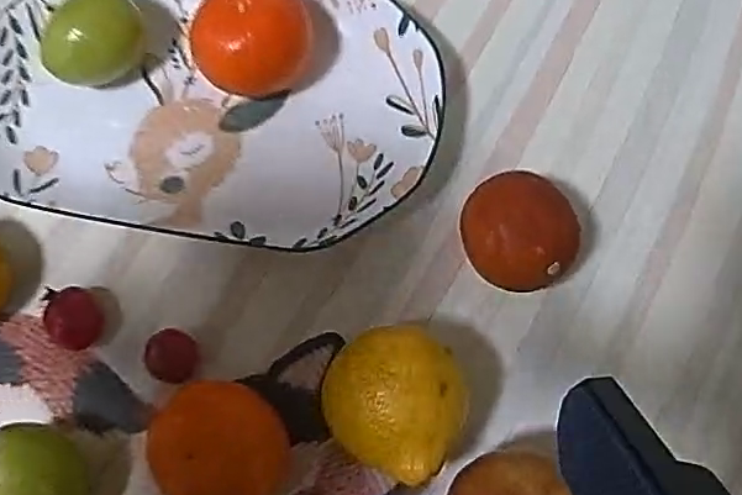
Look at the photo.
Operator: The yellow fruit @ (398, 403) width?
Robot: 2.4 in
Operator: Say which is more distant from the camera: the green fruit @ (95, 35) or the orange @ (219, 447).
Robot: the green fruit
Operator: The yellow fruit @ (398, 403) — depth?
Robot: 11.5 in
